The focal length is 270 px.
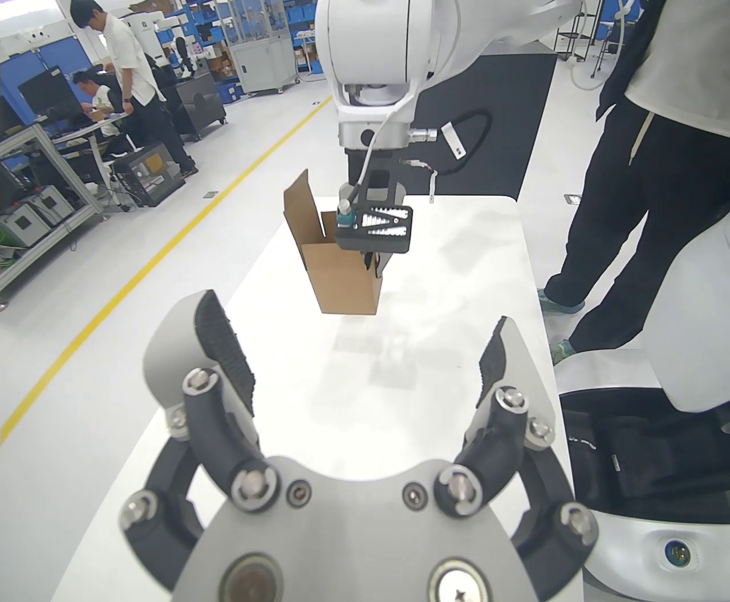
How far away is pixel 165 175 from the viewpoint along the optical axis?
8.414 feet

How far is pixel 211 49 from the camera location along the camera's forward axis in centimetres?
538.0

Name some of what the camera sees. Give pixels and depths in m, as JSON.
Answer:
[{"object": "carton", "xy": [341, 278], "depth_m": 0.350}]

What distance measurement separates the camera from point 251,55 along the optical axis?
4.67 meters

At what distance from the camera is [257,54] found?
15.286 feet

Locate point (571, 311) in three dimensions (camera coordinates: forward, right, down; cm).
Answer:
(116.1, 94.7, 3.3)

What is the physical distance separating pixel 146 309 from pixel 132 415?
2.207ft

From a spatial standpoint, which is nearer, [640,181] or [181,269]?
[640,181]

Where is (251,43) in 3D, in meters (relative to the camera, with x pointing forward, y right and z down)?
(4.545, -1.858, -4.637)

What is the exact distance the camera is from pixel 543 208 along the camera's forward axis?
1.74 meters

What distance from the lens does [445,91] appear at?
967 millimetres

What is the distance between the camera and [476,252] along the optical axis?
56.5 cm

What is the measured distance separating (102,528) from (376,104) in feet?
2.04

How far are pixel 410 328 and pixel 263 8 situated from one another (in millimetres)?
6746

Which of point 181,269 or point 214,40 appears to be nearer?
point 181,269

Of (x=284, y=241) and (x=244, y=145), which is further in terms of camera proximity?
(x=244, y=145)

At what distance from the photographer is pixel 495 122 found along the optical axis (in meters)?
1.00

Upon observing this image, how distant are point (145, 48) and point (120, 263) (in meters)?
3.23
